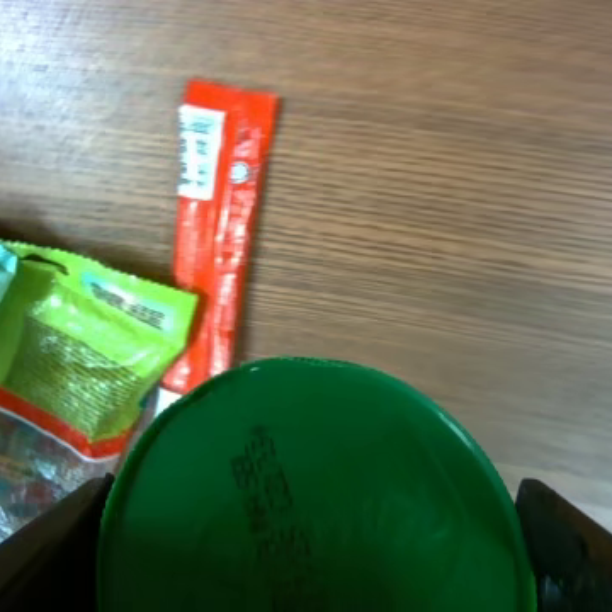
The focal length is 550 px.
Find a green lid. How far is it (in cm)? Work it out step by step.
Pixel: (310, 495)
Edge pixels: (114, 485), (502, 485)
Apparent span = 502 - 114 = 388 px
Real span ≈ 5.4 cm
Depth = focal length · real span / apparent span = 550 · 5.4 / 388 = 7.7 cm
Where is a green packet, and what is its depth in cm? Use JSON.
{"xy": [90, 325], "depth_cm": 22.5}
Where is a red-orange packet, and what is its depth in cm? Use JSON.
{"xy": [226, 113], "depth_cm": 20.6}
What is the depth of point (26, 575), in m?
0.06
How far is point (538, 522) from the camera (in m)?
0.08
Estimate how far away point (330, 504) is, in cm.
7.6
